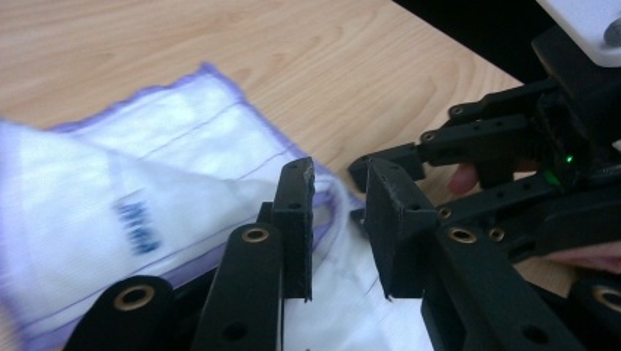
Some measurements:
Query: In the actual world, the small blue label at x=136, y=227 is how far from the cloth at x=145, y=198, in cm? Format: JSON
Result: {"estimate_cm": 1.5}
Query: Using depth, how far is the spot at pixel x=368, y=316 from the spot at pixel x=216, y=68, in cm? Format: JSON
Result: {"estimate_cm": 19.2}
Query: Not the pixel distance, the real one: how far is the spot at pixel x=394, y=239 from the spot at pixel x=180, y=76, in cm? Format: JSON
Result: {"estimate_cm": 19.8}
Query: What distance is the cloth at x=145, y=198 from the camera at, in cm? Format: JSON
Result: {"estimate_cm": 15.3}
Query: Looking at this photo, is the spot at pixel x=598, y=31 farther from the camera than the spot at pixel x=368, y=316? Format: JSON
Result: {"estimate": false}
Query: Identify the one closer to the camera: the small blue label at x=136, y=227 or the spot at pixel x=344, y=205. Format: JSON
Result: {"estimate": "small blue label at x=136, y=227"}
